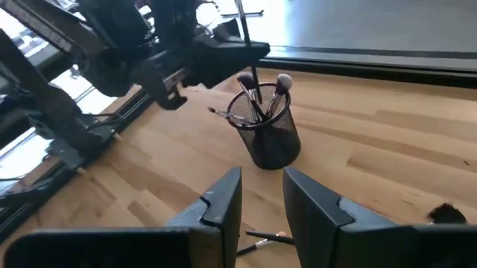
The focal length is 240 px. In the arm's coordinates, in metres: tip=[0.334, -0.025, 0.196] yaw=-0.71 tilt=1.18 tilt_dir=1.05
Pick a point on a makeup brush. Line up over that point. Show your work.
Makeup brush: pixel (444, 214)
Going straight down, the gripper lands: below the picture
Offset right in the picture ≈ 0.121 m
Offset up in the picture ≈ 0.053 m
Picture right, in the arm's axes = (cos(yaw), sin(yaw)) = (cos(-0.71), sin(-0.71)) = (0.758, -0.652)
Picture up, in the arm's axes = (-sin(yaw), cos(yaw)) = (0.652, 0.758)
Move = offset right · picture right + offset up · picture up = 0.121 · (0.758, -0.652) + 0.053 · (0.652, 0.758) = (0.126, -0.039) m
New position = tip + move = (0.334, -0.025) + (0.126, -0.039) = (0.460, -0.064) m
Length of the move = √(0.126² + (-0.039)²) = 0.132 m
Lined up before moving (within 0.02 m)? 0.132 ≥ 0.02, so no
